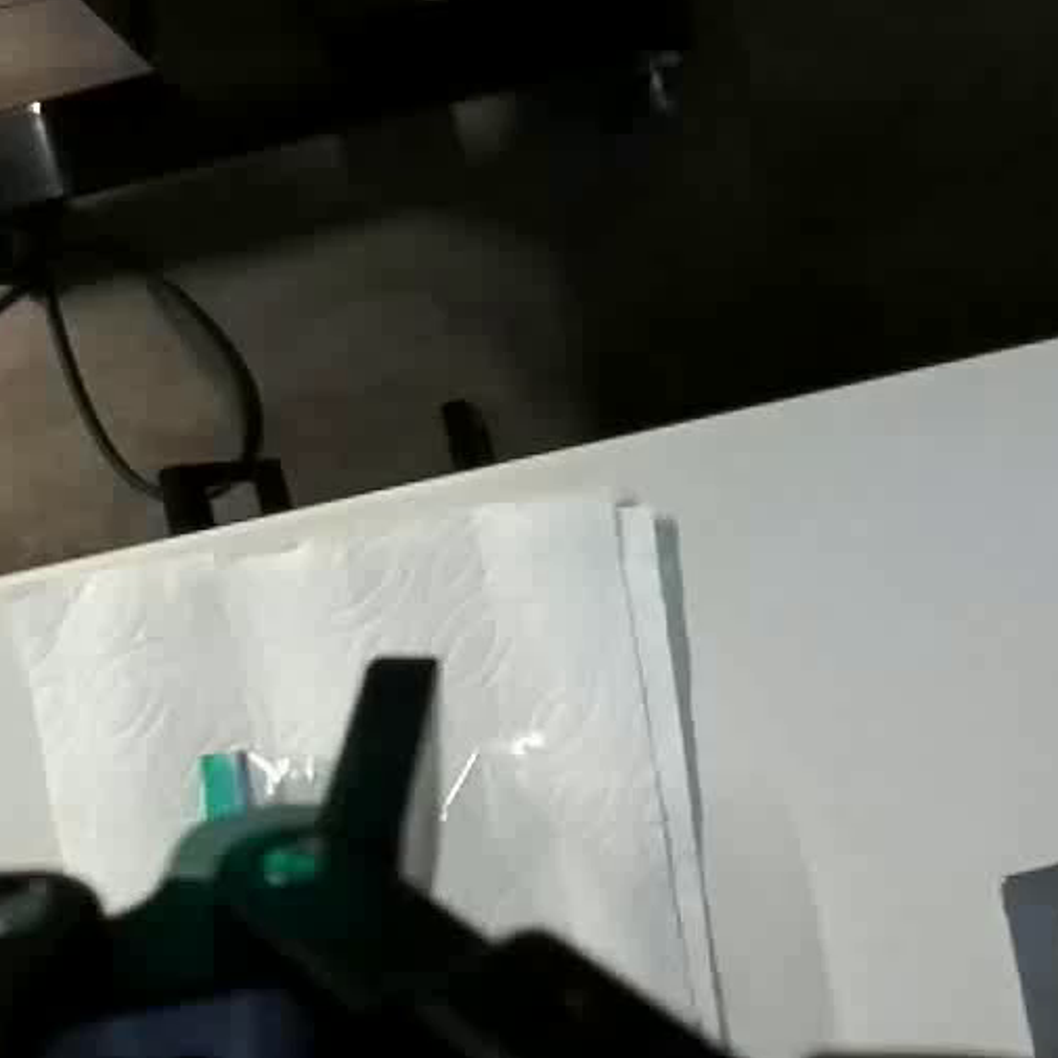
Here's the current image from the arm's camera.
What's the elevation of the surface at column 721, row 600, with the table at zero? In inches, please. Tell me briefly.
Its height is 0.0 in.
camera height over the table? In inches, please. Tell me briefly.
It's 17.6 in up.
